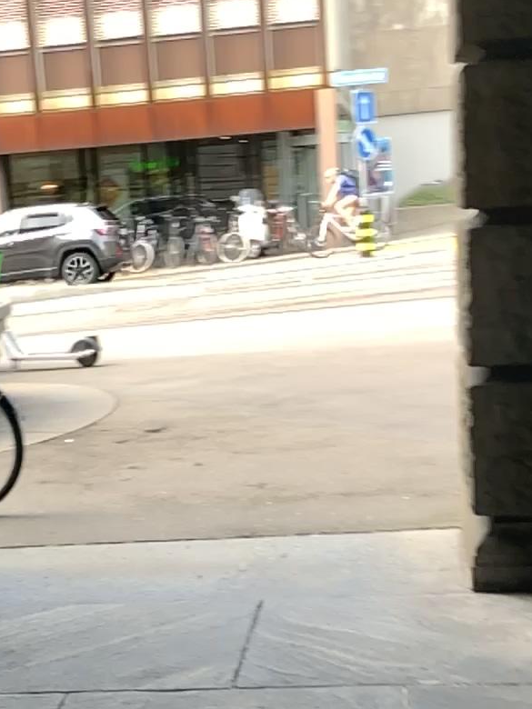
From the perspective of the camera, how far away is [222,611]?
15.9 feet

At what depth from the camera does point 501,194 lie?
4853 mm

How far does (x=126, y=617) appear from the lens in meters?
4.82

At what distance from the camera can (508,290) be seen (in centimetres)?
492
